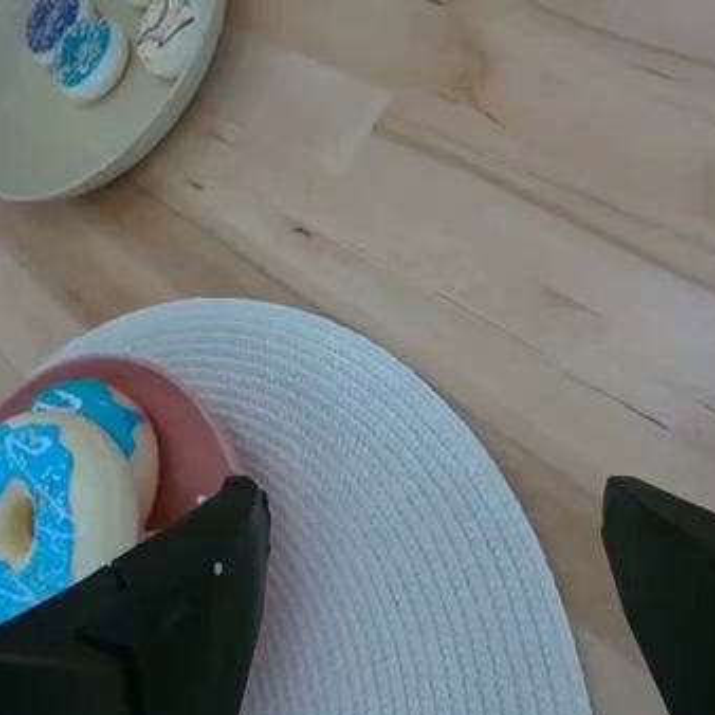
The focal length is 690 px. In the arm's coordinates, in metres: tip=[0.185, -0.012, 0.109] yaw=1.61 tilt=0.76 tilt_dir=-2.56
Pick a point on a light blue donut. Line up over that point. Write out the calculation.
Light blue donut: at (34, 519)
Going straight down, the gripper lands at: (581, 543)
Gap right in the picture ≈ -0.172 m
Gap up in the picture ≈ 0.009 m
Picture right, in the arm's axes = (cos(yaw), sin(yaw)) = (cos(1.61), sin(1.61)) = (-0.039, 0.999)
Picture up, in the arm's axes = (-sin(yaw), cos(yaw)) = (-0.999, -0.039)
Move = gap right × picture right + gap up × picture up = -0.172 × (-0.039, 0.999) + 0.009 × (-0.999, -0.039) = (-0.002, -0.172) m
New position = tip + move = (0.185, -0.012) + (-0.002, -0.172) = (0.183, -0.184) m
Length of the move = √((-0.002)² + (-0.172)²) = 0.172 m
Lined up before moving (within 0.02 m)? 0.172 ≥ 0.02, so no
